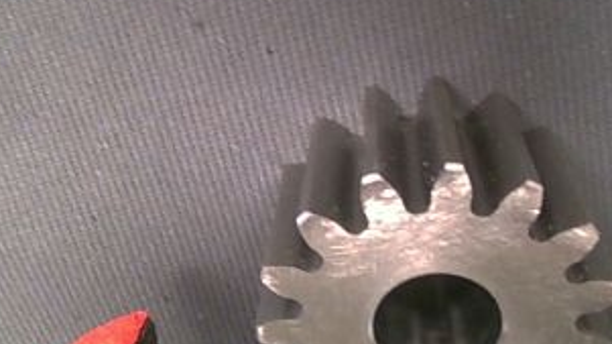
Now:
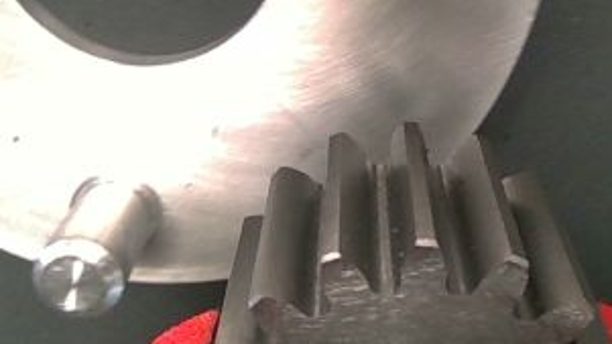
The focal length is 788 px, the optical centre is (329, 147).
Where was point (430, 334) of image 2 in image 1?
moved
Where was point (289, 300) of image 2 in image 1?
on the gripper
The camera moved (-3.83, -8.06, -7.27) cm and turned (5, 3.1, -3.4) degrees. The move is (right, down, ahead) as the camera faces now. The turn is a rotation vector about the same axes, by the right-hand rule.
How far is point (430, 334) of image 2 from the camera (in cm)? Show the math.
In image 1: it moved, so can't triangulate
Depth ≈ 7.7 cm
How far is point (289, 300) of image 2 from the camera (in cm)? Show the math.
In image 1: it moves with the camera, so can't triangulate
Depth ≈ 7.7 cm
